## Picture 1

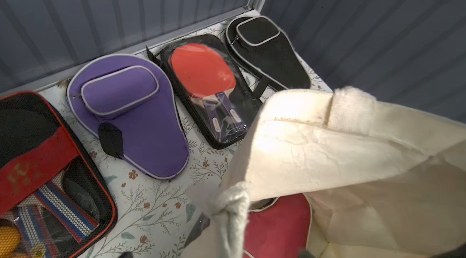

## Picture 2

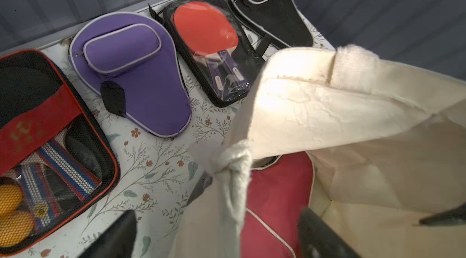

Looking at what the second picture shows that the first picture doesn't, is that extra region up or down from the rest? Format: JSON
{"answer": "down"}
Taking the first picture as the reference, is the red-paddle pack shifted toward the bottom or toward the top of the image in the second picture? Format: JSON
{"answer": "toward the top"}
